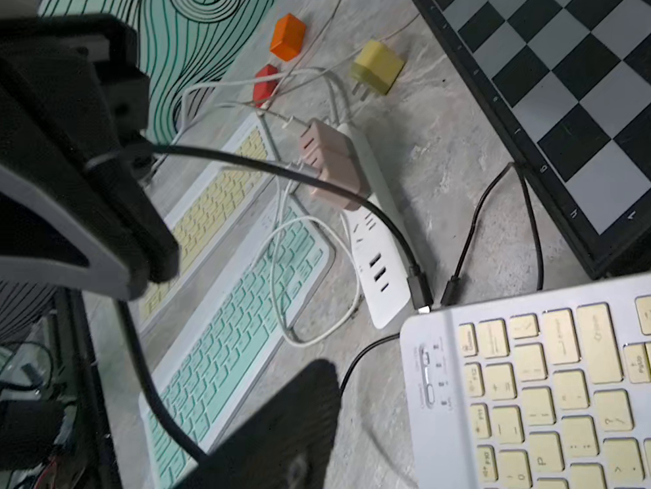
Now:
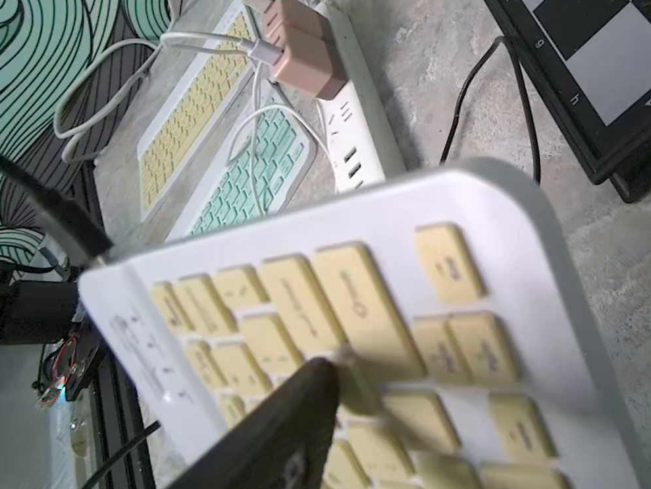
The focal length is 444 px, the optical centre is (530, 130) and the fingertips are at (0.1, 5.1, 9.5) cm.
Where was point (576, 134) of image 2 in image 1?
[577, 241]
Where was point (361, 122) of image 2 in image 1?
[386, 230]
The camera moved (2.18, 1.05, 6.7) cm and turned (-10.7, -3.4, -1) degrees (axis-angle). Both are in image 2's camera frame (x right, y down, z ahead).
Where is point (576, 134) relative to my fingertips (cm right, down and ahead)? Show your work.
Same point in image 1: (577, 241)
Lens distortion: small
Corrected for the turn = (577, 241) rotated by (10.7, 3.4, 1) degrees = (601, 157)
Disparity in x = 601 - 576 = 25 px
Pixels from centre = 601 - 530 = 71 px
Depth = (focal length · move right - pixels from centre · move ahead) / disparity = (444 · 2.18 - 71 · 6.7) / 25 = (967.92 - 475.7) / 25 = 492.22 / 25 = 19.7 cm
Right of the camera = (x - centre x) · depth / focal length = (576 - 530) · 19.7 / 444 = 2.0 cm
Down from the camera = (y - centre y) · depth / focal length = (134 - 130) · 19.7 / 444 = 0.2 cm
From the fingertips = (right, down, depth) - fingertips = (2.0, 0.2, 19.7) - (0.1, 5.1, 9.5) = (1.9, -4.9, 10.2) cm
Between the fingers? no
